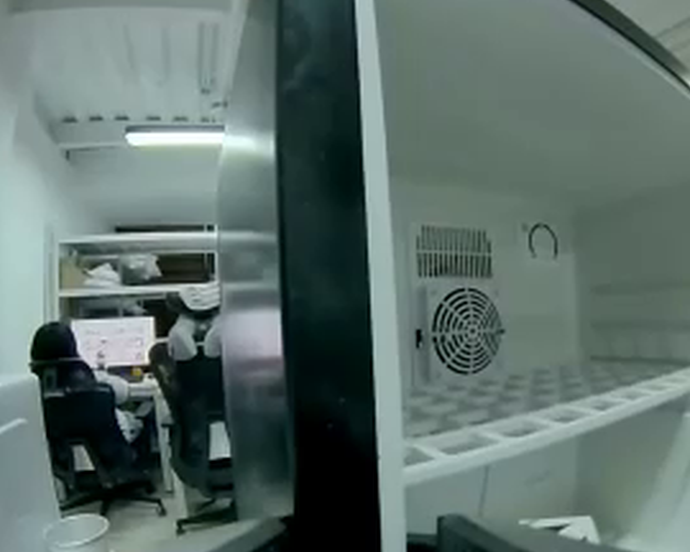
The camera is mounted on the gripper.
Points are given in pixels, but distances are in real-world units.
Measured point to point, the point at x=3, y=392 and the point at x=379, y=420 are 420 mm apart.
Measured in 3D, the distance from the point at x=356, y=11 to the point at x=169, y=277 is 3798 mm.
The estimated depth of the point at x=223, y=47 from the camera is 2402 mm.
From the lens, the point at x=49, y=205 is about 2876 mm away.
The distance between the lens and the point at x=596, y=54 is 169 mm.
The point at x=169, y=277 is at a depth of 3513 mm.
